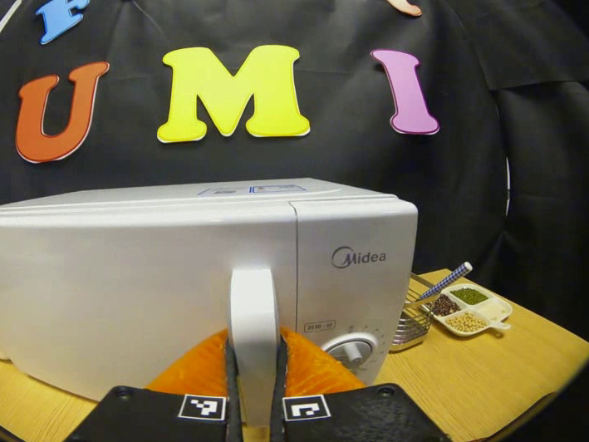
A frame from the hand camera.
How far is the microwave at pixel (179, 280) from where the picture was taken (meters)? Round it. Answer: 0.12 m from the camera.
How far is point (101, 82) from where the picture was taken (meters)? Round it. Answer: That's 0.42 m.
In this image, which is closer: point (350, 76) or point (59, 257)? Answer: Point (59, 257).
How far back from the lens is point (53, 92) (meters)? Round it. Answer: Close to 0.38 m.
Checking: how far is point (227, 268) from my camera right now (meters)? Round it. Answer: It's 0.12 m away.
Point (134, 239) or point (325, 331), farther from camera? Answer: Point (325, 331) is deeper.
